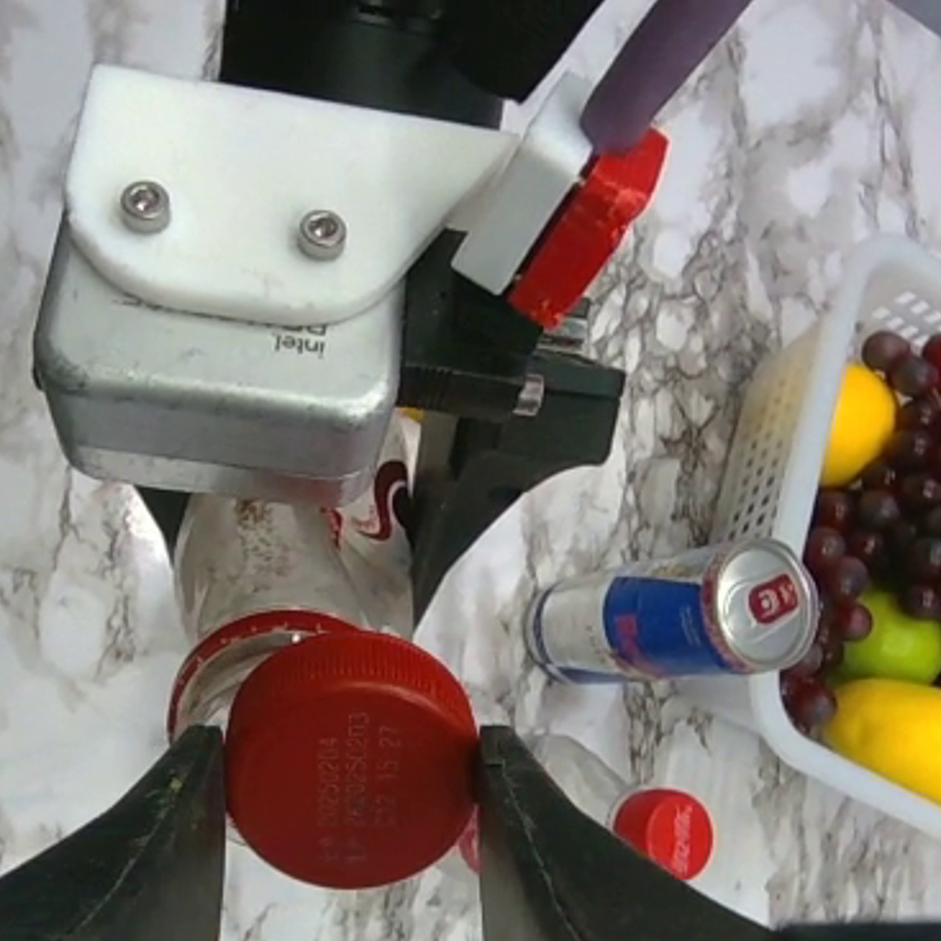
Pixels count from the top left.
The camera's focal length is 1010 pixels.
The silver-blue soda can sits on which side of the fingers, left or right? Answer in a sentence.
I'd say right.
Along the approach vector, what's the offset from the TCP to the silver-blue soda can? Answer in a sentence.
The silver-blue soda can is 16.3 cm ahead.
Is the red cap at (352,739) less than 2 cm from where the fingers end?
yes
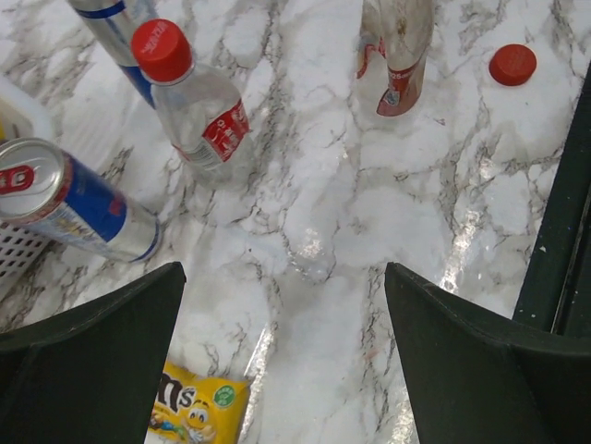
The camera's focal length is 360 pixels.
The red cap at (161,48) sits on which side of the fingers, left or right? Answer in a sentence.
I'd say left.
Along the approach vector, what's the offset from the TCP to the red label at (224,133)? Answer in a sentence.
The red label at (224,133) is 13.2 cm ahead.
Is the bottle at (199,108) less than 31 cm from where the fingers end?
yes
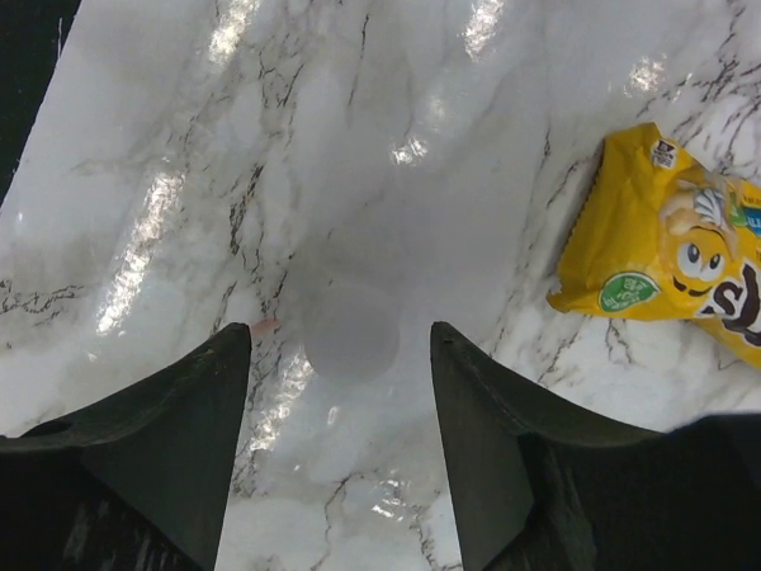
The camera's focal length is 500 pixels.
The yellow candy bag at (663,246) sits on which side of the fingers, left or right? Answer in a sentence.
I'd say right.
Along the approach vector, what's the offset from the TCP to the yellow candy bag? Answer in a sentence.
The yellow candy bag is 1.4 cm ahead.
